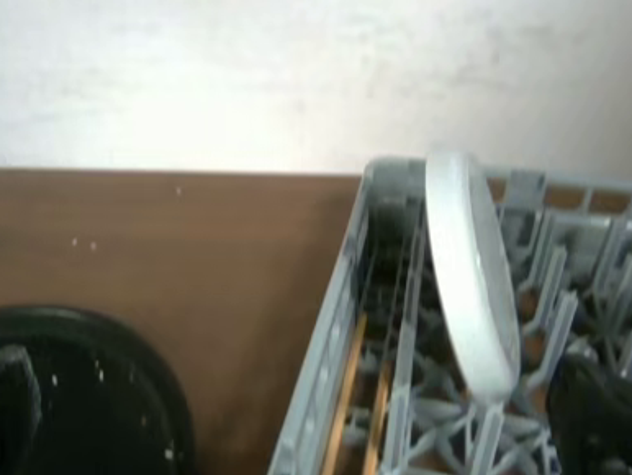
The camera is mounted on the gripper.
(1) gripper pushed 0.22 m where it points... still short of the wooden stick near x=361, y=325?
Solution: Yes
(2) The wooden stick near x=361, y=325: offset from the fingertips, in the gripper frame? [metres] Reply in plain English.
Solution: Move the gripper 0.063 m to the right, 0.228 m down and 0.291 m forward.
